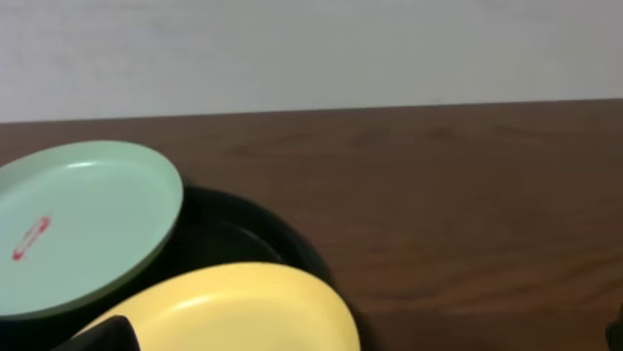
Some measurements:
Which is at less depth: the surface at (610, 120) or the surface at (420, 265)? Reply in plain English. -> The surface at (420, 265) is closest.
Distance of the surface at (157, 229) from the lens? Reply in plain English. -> About 38.9 cm.
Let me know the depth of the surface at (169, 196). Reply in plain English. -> It's 40.8 cm away.
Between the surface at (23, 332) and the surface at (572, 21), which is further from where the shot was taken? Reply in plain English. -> The surface at (572, 21) sits farther back.
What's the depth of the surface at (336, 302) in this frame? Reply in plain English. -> Its depth is about 28.0 cm.
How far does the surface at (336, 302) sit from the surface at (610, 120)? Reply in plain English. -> It comes to 43.2 cm.
